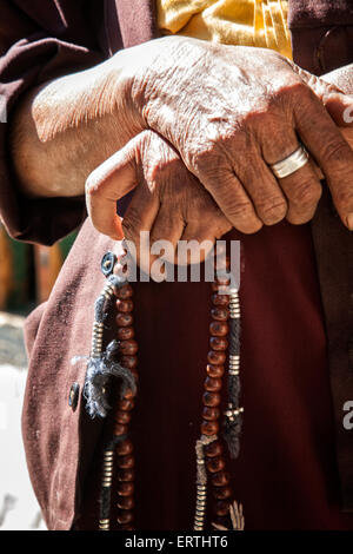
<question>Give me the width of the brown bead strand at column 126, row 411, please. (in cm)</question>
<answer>1</answer>
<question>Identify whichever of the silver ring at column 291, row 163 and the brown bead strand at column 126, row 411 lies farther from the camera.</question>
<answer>brown bead strand</answer>
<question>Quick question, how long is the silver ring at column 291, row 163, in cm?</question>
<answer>2</answer>
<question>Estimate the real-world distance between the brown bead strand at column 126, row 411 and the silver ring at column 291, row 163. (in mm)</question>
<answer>194</answer>
